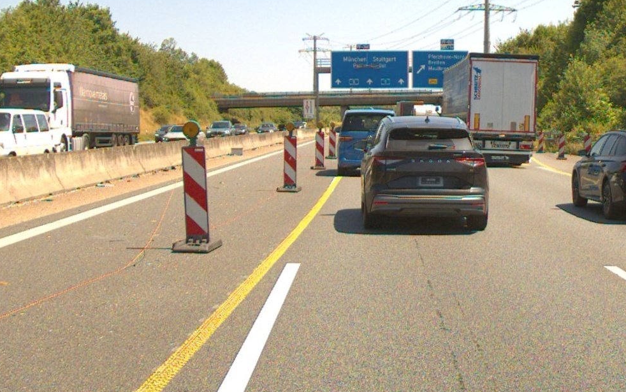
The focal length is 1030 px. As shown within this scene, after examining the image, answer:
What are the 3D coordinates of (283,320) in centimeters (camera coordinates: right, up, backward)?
(-23, -93, -823)

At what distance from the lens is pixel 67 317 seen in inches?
333

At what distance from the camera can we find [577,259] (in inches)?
466

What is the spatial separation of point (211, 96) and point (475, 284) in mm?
4366

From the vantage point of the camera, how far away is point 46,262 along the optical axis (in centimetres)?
1144

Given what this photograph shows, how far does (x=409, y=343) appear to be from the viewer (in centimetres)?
732

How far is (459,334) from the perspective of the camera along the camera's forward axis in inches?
297

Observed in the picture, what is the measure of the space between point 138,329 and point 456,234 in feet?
23.5

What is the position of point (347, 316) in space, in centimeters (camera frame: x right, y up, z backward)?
(28, -91, -826)

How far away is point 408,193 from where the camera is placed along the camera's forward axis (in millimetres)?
13922

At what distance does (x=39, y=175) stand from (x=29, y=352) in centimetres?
1424

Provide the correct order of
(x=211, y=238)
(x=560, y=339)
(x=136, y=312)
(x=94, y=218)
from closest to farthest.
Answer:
(x=560, y=339), (x=136, y=312), (x=211, y=238), (x=94, y=218)

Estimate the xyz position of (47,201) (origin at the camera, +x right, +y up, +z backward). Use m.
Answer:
(-4.93, -0.08, -19.95)

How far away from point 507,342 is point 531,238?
272 inches

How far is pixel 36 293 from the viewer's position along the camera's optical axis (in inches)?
378

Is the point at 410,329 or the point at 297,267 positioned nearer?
the point at 410,329

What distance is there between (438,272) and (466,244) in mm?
2488

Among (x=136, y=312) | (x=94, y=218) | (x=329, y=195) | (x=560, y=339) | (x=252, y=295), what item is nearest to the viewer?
(x=560, y=339)

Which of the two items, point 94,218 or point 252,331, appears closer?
point 252,331

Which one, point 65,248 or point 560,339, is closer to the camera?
point 560,339

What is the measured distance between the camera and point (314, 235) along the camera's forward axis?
14.2 m

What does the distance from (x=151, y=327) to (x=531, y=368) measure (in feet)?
9.83

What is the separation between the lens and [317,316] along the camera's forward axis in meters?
8.36
